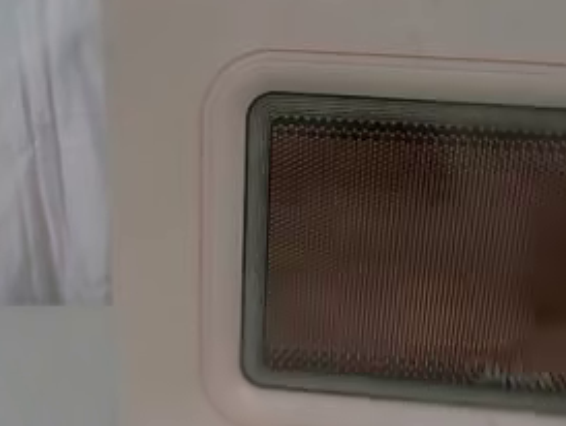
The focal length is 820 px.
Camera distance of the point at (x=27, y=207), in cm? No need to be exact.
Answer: I'd estimate 67 cm.
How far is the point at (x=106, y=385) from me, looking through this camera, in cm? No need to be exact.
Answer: 50 cm or so.
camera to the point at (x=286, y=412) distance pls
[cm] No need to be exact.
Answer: The depth is 36 cm.
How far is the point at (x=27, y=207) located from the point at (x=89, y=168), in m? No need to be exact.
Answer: About 0.06 m apart.
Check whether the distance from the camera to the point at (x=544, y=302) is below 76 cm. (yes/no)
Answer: yes
